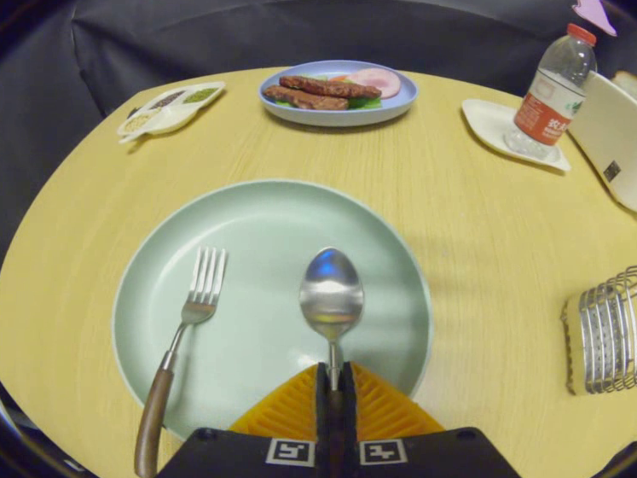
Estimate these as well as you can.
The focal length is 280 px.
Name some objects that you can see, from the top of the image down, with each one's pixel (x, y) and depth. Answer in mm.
- pink ham slice: [388, 81]; 328 mm
- brown sausage: [338, 89]; 275 mm
- brown sausage: [298, 98]; 275 mm
- white divided sauce dish: [184, 102]; 325 mm
- blue oval plate: [396, 106]; 256 mm
- light green plate: [257, 337]; 162 mm

